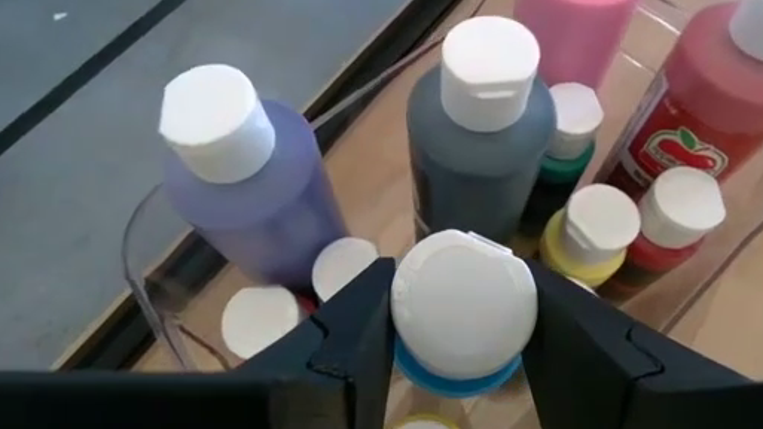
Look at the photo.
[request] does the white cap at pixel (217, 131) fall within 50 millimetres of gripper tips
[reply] No.
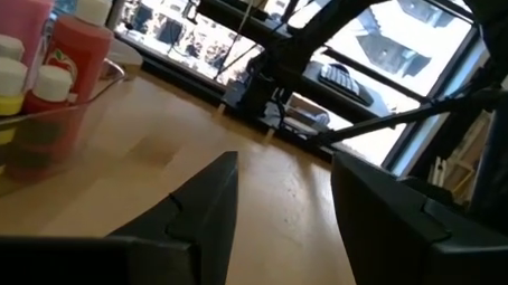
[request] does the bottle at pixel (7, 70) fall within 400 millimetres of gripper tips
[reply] Yes.
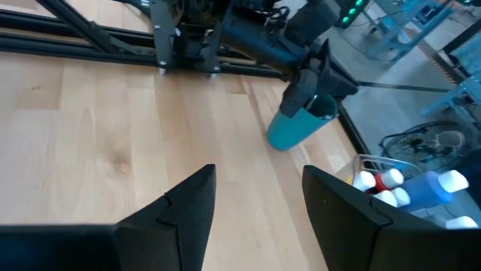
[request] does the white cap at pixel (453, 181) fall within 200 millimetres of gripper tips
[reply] No.
